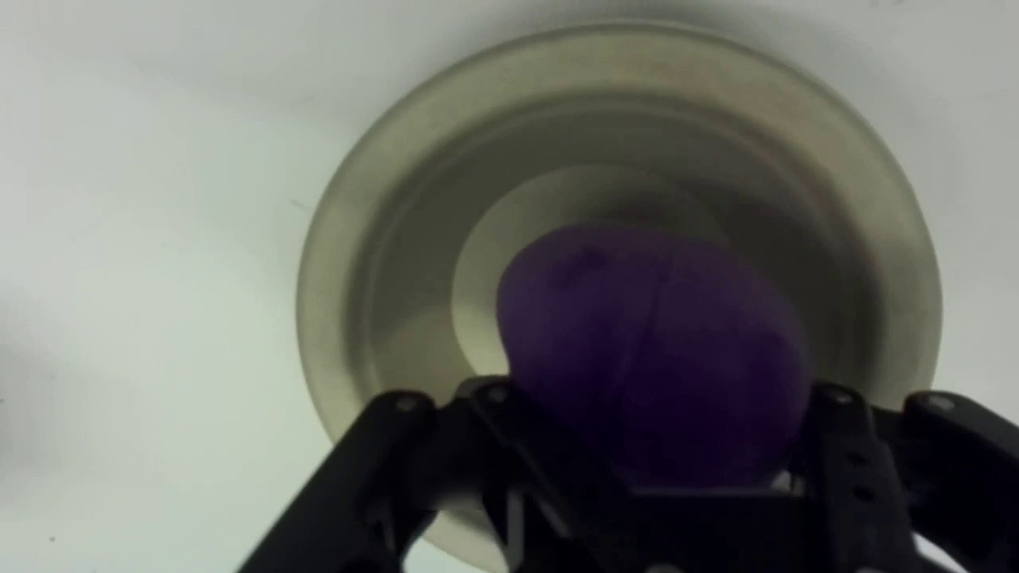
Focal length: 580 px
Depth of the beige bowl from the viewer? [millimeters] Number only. 170
